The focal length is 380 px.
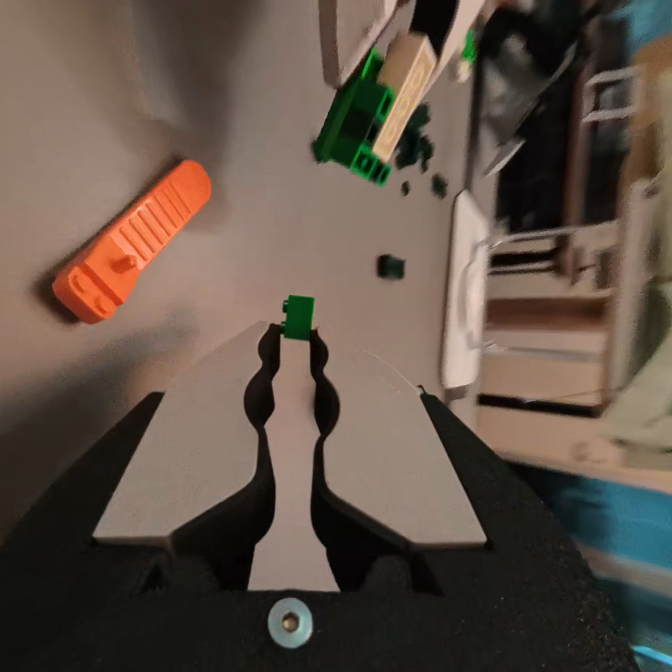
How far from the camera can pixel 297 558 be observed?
215mm

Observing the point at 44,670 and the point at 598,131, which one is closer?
the point at 44,670

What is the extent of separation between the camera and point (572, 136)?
5.220ft

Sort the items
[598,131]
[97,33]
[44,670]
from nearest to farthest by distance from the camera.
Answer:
[44,670] → [97,33] → [598,131]

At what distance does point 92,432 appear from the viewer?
11.2 cm

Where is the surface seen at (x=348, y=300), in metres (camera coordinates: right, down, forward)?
(0.006, -0.021, 0.256)

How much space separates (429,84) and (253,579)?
227mm

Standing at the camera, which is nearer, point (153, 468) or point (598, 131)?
point (153, 468)

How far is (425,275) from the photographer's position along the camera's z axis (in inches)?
15.18

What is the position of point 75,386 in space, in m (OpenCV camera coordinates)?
(-0.080, 0.016, 0.108)

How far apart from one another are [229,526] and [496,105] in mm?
685

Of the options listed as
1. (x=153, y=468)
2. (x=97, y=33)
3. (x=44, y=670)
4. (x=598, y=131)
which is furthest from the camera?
(x=598, y=131)

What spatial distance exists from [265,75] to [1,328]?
15.5cm

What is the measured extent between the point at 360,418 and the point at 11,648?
0.07 metres

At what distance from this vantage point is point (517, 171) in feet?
6.05

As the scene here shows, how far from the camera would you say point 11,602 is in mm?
47

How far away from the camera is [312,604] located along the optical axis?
4.9 centimetres

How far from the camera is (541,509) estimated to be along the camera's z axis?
7.1cm

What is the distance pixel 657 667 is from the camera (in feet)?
14.22

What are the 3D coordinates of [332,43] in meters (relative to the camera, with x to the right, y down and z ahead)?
(-0.002, -0.083, 0.116)

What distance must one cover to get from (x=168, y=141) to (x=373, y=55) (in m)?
0.07
